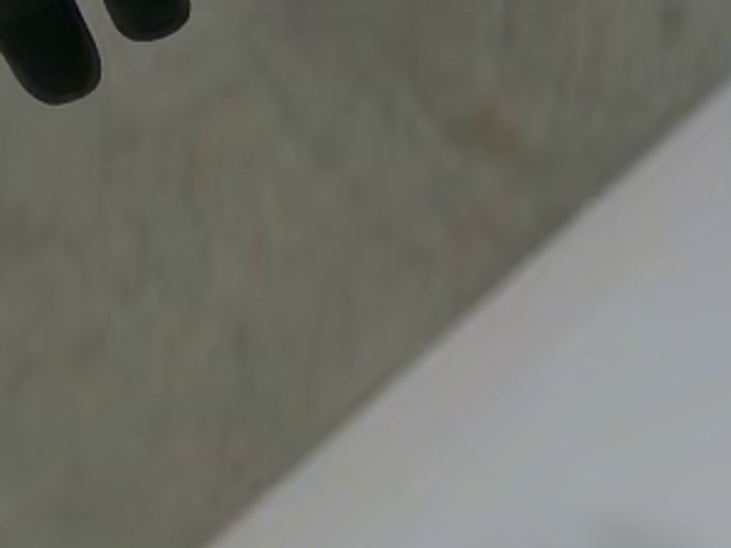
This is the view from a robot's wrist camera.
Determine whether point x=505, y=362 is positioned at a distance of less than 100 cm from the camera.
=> Yes
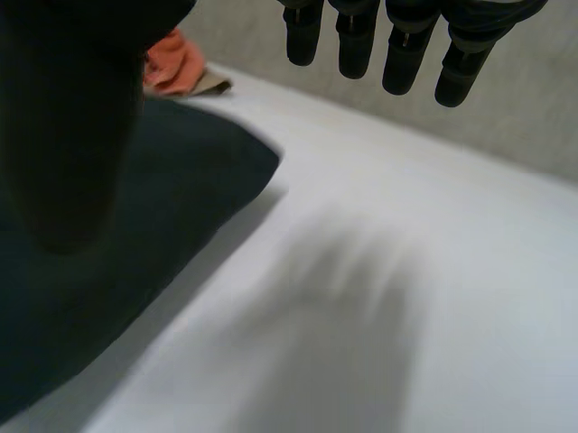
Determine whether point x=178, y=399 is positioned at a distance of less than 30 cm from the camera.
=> Yes
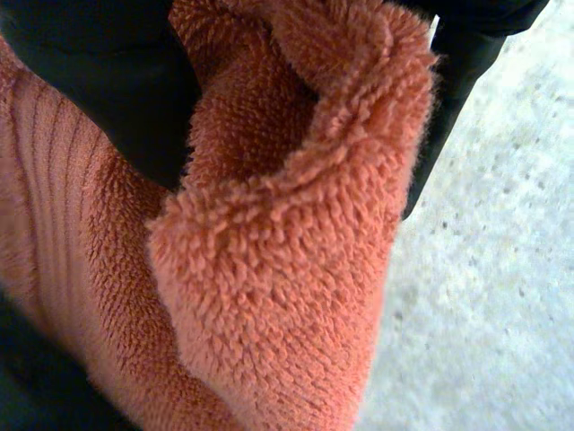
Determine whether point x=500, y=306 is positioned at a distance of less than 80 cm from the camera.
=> Yes
